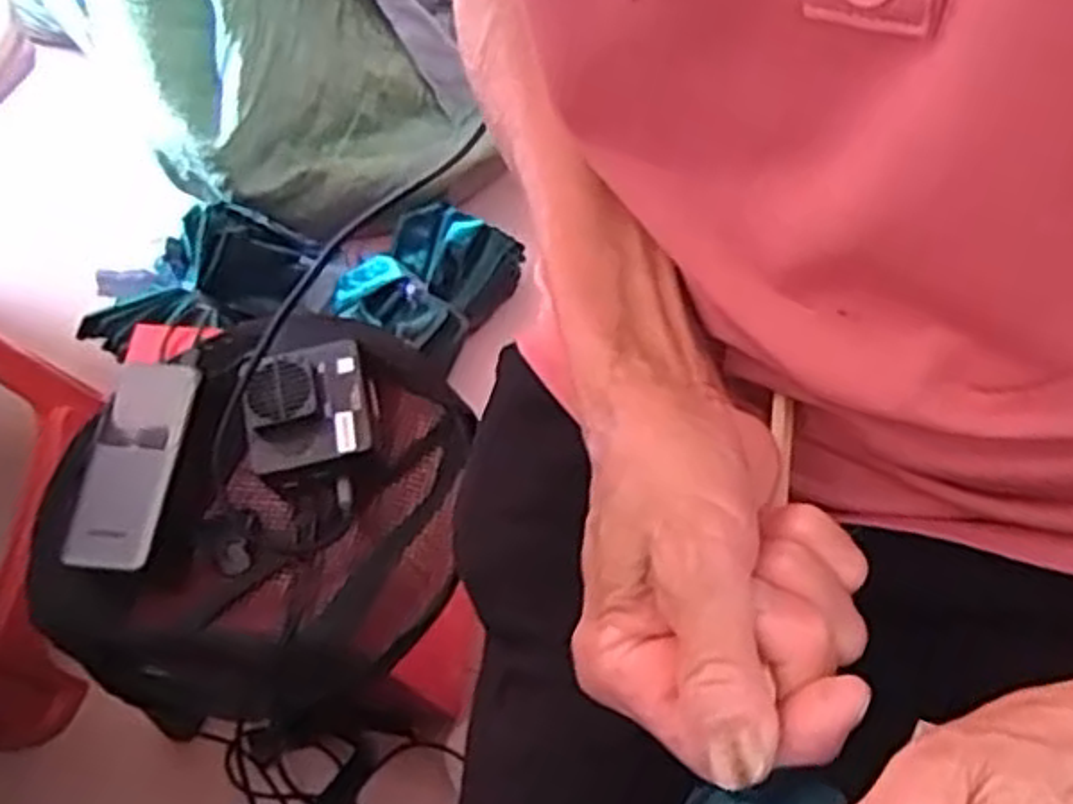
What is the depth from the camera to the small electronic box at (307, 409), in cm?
61.2
